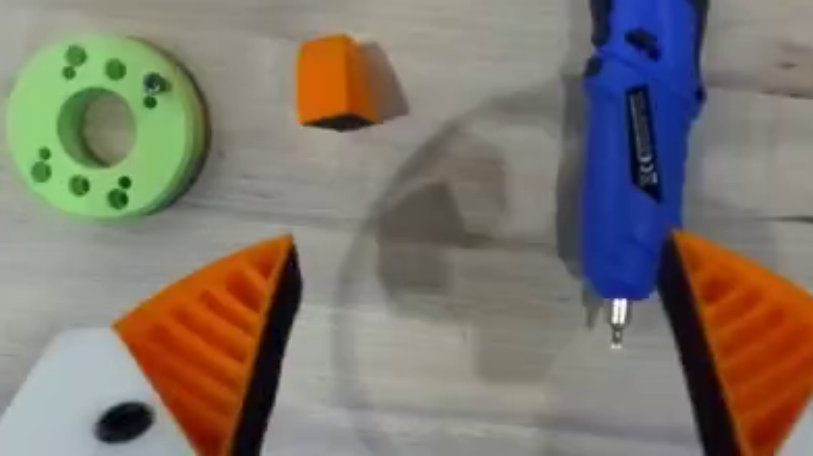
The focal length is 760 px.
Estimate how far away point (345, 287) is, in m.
0.380
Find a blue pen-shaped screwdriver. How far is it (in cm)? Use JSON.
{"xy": [646, 88], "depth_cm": 32.8}
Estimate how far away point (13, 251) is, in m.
0.381
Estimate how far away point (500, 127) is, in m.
0.372
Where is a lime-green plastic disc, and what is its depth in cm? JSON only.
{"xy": [106, 125], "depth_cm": 37.4}
